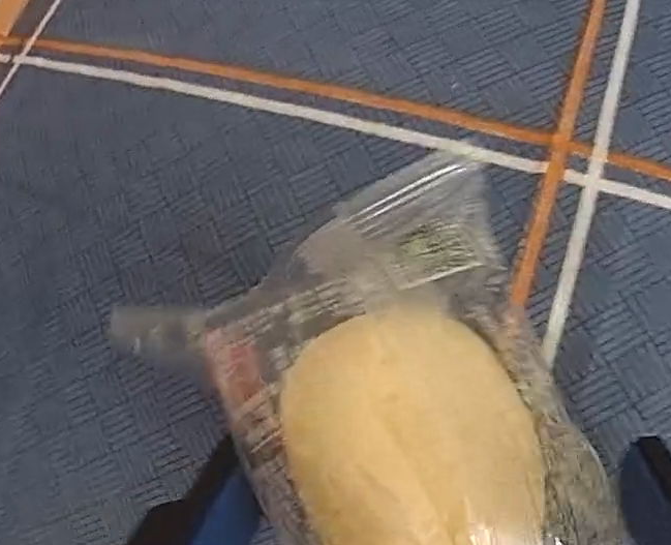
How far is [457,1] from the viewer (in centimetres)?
16.7

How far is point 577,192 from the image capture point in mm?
142

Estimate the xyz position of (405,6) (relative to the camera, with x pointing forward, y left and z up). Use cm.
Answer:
(17.1, -1.8, 7.6)

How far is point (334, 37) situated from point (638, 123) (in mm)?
87

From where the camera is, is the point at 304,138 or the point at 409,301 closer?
the point at 409,301

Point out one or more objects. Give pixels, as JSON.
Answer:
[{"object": "clear-wrapped bun", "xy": [416, 466]}]

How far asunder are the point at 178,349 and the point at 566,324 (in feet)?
0.311

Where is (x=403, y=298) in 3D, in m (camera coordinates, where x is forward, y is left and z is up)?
(0.101, -0.011, -0.004)

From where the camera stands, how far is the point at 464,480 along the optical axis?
87mm

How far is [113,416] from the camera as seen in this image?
0.522ft

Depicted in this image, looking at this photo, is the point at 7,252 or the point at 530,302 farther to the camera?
the point at 7,252

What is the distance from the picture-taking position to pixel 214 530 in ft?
0.293

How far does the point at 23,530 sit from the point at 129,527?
0.040 metres

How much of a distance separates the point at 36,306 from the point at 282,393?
0.368ft

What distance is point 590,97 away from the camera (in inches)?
5.85

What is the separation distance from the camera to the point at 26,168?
192 millimetres

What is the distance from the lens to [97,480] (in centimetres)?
15.6

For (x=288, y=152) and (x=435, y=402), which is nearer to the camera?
(x=435, y=402)
